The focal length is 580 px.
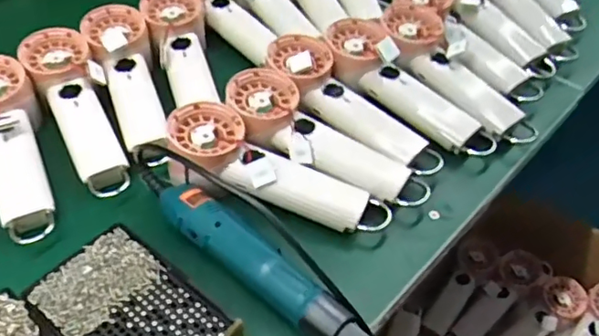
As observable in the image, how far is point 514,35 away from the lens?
621 mm

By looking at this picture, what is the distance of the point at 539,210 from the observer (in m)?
0.98

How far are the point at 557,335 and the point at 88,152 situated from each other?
750 millimetres

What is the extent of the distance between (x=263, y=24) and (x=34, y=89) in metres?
0.25

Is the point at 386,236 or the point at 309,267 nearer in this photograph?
the point at 309,267

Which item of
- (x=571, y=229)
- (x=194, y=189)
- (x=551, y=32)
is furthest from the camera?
(x=571, y=229)

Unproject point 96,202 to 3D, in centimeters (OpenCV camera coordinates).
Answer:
(-17.1, 2.9, 49.0)

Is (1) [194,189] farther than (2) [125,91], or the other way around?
(2) [125,91]

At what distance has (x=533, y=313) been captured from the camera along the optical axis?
2.919 feet

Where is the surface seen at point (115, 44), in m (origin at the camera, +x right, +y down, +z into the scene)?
(-0.176, -0.119, 0.559)

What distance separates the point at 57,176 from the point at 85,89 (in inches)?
3.67

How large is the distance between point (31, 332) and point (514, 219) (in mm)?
867

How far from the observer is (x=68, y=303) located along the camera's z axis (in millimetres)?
407

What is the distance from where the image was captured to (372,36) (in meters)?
0.58

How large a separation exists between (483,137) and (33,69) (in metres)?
0.42

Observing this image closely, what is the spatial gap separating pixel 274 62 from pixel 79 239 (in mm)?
238

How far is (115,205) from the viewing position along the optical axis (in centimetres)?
49.0

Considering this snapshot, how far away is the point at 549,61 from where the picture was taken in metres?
0.60

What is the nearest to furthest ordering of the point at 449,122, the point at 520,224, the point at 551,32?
the point at 449,122, the point at 551,32, the point at 520,224

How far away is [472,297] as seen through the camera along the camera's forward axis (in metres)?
0.90

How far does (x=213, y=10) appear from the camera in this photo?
2.153ft

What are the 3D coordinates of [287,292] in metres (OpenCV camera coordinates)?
(-0.009, 0.088, 0.412)

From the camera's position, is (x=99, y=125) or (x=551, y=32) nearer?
(x=99, y=125)
